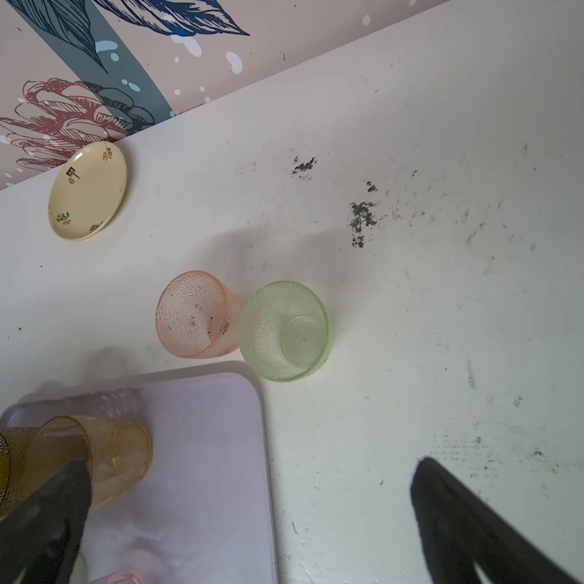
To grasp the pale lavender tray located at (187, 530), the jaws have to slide left.
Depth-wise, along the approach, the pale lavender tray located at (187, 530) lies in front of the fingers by 12.5 cm.
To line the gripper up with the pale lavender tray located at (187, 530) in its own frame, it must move 25.1 cm down.
